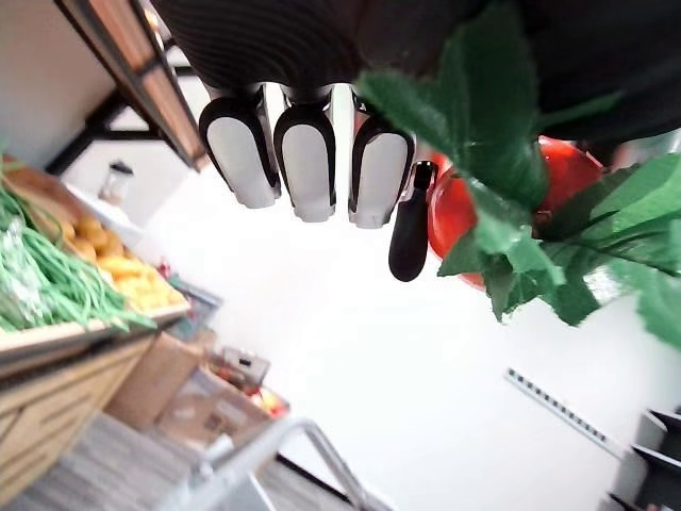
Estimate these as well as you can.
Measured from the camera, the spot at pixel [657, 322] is 8.2 cm away.
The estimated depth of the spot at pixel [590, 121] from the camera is 6.0 cm.
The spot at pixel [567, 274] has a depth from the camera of 8.2 cm.
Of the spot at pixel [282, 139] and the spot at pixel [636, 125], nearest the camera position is the spot at pixel [636, 125].
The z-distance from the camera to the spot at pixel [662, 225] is 7.3 cm.
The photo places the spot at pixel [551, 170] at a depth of 9.0 cm.
